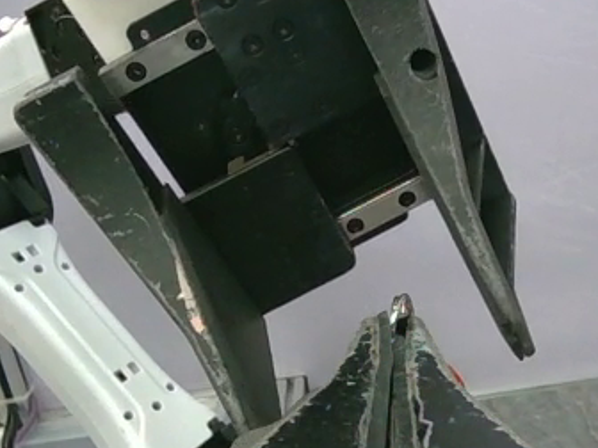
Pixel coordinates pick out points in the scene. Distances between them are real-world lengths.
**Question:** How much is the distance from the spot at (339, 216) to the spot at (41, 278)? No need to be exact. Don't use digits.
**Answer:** thirty-three centimetres

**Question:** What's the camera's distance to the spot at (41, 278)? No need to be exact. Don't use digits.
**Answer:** fifty-two centimetres

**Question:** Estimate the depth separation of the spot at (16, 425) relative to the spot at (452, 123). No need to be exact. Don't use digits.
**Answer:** sixty-two centimetres

